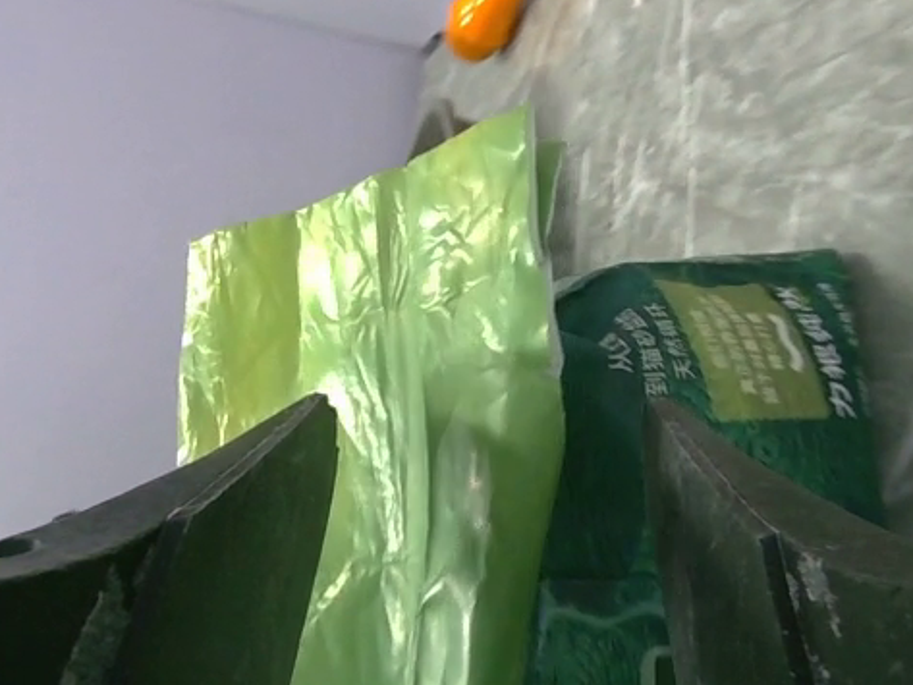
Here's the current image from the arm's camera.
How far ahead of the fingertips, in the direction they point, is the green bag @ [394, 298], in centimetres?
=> 2.3
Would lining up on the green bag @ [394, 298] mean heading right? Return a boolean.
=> False
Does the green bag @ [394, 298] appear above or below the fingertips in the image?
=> Above
